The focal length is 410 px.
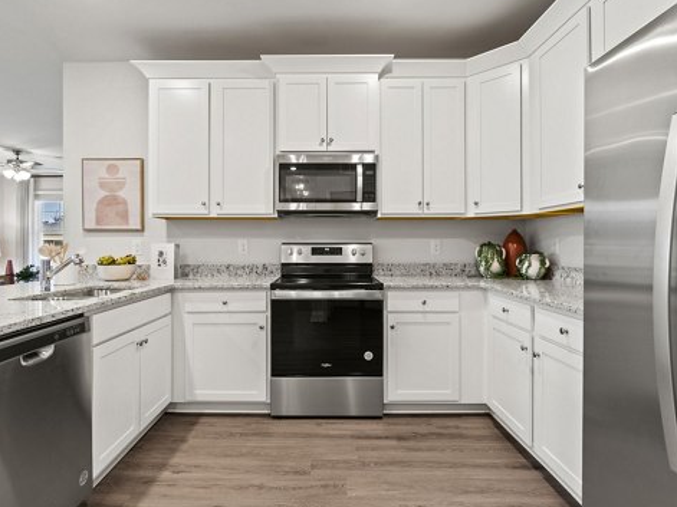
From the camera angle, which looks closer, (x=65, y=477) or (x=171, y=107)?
(x=65, y=477)

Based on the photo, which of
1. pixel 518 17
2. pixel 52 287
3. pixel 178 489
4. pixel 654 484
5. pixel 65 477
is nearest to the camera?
pixel 654 484

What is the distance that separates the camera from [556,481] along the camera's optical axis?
2007 millimetres

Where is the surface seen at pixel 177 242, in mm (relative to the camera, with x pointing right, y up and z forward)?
(-1309, 94, 3256)

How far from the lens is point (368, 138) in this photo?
290 cm

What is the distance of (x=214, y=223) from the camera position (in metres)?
3.26

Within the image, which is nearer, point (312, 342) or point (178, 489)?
point (178, 489)

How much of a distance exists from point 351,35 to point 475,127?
1.10 metres

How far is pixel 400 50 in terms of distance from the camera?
3147 millimetres

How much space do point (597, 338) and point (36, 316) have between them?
1.85 m

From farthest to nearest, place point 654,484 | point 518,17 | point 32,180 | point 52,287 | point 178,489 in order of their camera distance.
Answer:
1. point 32,180
2. point 518,17
3. point 52,287
4. point 178,489
5. point 654,484

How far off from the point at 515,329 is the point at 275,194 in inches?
70.1

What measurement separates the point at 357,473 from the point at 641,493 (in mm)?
1338

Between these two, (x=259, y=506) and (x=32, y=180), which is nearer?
(x=259, y=506)

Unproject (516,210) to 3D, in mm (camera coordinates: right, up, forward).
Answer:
(1168, 285, 2709)

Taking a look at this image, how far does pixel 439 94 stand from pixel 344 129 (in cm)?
73

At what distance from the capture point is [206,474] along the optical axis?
208 cm

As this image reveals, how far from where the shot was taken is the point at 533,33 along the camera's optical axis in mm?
2478

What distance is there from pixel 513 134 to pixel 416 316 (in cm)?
137

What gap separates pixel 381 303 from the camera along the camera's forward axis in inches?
107

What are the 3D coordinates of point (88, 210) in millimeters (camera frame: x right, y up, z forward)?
(-2009, 346, 3194)

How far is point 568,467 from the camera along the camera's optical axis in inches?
72.7

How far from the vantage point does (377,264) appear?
3.30m
